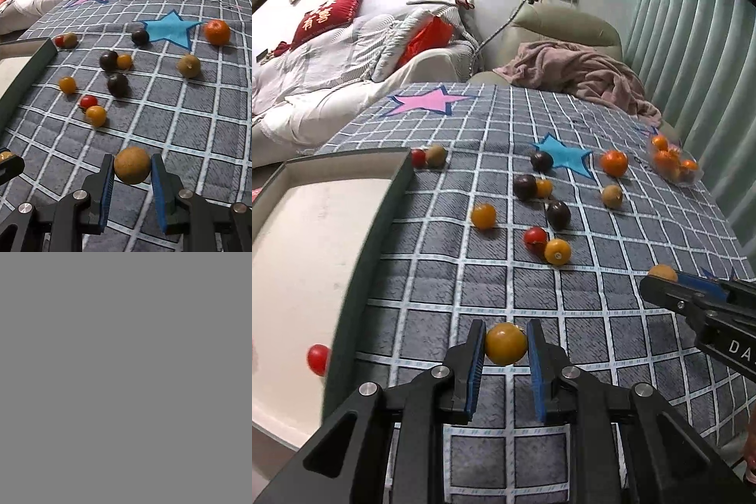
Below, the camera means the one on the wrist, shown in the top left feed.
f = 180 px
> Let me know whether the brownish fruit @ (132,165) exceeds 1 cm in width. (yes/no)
yes
